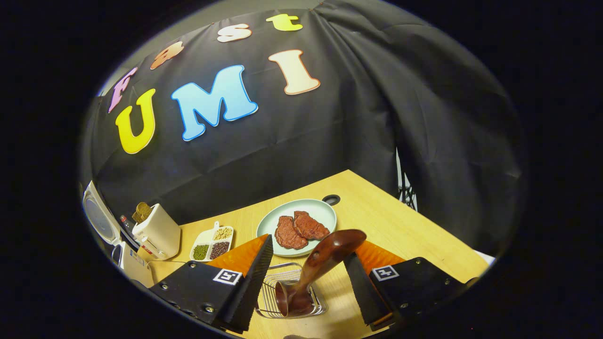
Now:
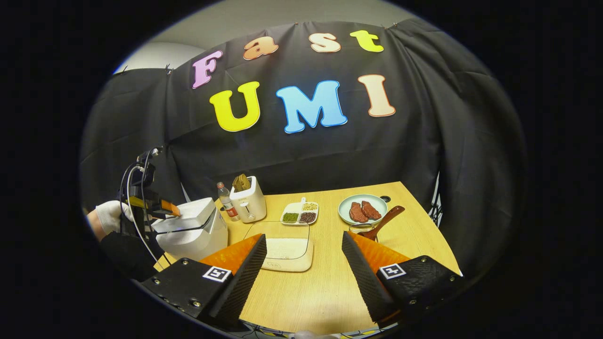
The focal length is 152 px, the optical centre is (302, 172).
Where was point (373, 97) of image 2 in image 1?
[288, 74]
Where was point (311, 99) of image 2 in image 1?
[209, 92]
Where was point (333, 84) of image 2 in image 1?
[236, 68]
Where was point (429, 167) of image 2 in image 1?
[382, 142]
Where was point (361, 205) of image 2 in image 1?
[292, 218]
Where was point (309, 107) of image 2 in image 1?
[208, 101]
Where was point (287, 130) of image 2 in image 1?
[186, 137]
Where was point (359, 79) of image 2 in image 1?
[269, 58]
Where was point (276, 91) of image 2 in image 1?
[172, 93]
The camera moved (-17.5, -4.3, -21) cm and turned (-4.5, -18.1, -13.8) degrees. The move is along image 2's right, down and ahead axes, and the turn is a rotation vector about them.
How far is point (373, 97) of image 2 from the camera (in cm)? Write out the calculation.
In image 1: (288, 74)
Lens distortion: too large to triangulate
Depth by eye ≈ 66.6 cm
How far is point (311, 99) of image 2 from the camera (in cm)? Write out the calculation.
In image 1: (209, 92)
Lens distortion: too large to triangulate
Depth by eye ≈ 71.9 cm
